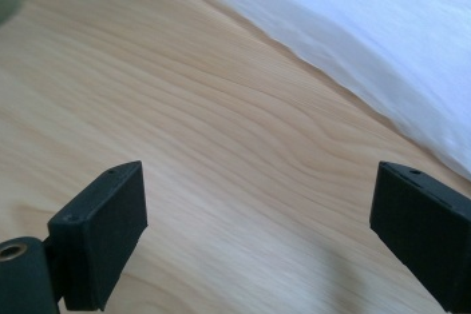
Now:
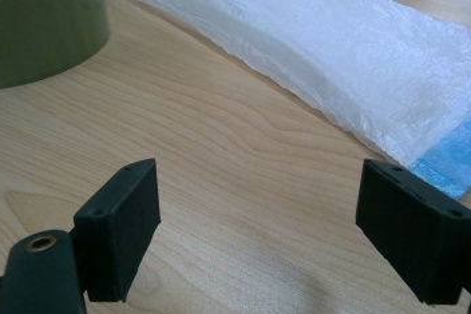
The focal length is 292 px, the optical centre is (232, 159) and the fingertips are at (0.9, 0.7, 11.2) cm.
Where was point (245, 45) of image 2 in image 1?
[293, 30]
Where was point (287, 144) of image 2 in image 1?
[345, 161]
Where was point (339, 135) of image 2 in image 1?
[412, 151]
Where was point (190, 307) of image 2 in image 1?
out of view
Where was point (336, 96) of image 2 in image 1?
[410, 101]
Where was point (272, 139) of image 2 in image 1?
[326, 153]
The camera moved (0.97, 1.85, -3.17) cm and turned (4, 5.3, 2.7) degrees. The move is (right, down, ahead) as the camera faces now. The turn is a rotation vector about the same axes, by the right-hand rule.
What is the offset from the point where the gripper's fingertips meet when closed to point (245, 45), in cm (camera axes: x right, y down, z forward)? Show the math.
In image 1: (293, 30)
Lens distortion: small
With the camera's turn undone = (293, 30) rotated by (-4, -5.3, -2.7) degrees = (259, 53)
Parallax in x = 259 - 245 = 14 px
Pixels from centre = 259 - 232 = 27 px
Depth = (focal length * move right - pixels from centre * move ahead) / parallax = (292 * 0.97 - 27 * (-3.17)) / 14 = (283.24 - (-85.59)) / 14 = 368.83 / 14 = 26.3 cm
Right of the camera = (x - centre x) * depth / focal length = (245 - 232) * 26.3 / 292 = 1.2 cm
Down from the camera = (y - centre y) * depth / focal length = (45 - 159) * 26.3 / 292 = -10.3 cm
Offset = (right, down, depth) - fingertips = (1.2, -10.3, 26.3) - (0.9, 0.7, 11.2) = (0.3, -11.0, 15.1) cm
Between the fingers? no
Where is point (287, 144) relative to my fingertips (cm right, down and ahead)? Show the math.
In image 1: (345, 161)
Lens distortion: small
With the camera's turn undone = (345, 161) rotated by (-4, -5.3, -2.7) degrees = (316, 177)
Parallax in y = 177 - 144 = 33 px
Pixels from centre = 177 - 159 = 18 px
Depth = (focal length * move down - pixels from centre * move ahead) / parallax = (292 * 1.85 - 18 * (-3.17)) / 33 = (540.2 - (-57.06)) / 33 = 597.26 / 33 = 18.1 cm
Right of the camera = (x - centre x) * depth / focal length = (287 - 232) * 18.1 / 292 = 3.4 cm
Down from the camera = (y - centre y) * depth / focal length = (144 - 159) * 18.1 / 292 = -0.9 cm
Offset = (right, down, depth) - fingertips = (3.4, -0.9, 18.1) - (0.9, 0.7, 11.2) = (2.5, -1.6, 6.9) cm
Between the fingers? no
